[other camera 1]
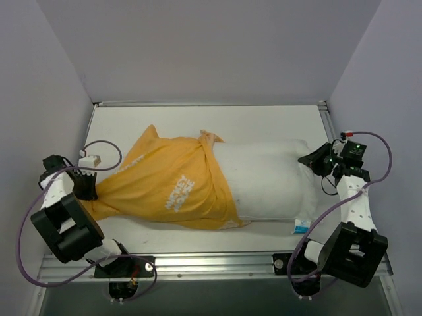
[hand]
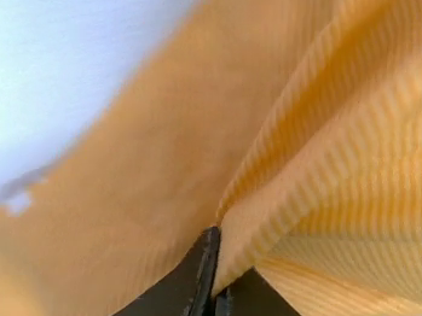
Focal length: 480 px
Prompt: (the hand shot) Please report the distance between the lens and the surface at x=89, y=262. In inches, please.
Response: About 7.6 inches.

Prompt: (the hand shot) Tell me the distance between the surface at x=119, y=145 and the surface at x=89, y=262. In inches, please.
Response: About 2.0 inches.

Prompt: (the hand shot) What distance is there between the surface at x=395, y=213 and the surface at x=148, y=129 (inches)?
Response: About 3.6 inches.

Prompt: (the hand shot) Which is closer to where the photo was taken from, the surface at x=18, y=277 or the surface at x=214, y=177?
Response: The surface at x=214, y=177.

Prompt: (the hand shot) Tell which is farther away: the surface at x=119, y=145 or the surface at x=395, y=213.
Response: The surface at x=119, y=145.

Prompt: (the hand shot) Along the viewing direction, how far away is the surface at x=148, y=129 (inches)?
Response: About 6.9 inches.

